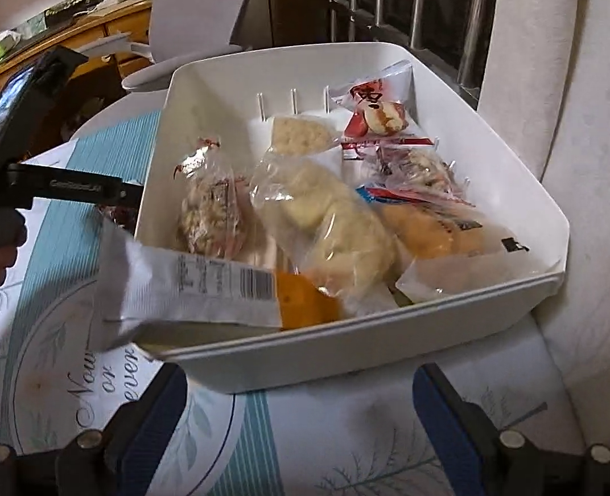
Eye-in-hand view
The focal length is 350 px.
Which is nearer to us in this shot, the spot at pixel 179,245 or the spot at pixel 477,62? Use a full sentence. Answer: Looking at the spot at pixel 179,245 and the spot at pixel 477,62, the camera sits closer to the spot at pixel 179,245.
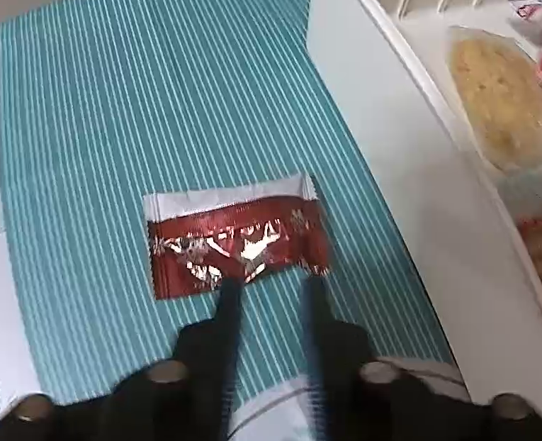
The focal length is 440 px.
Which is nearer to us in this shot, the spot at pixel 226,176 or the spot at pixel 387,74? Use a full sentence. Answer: Looking at the spot at pixel 226,176 and the spot at pixel 387,74, the camera sits closer to the spot at pixel 387,74.
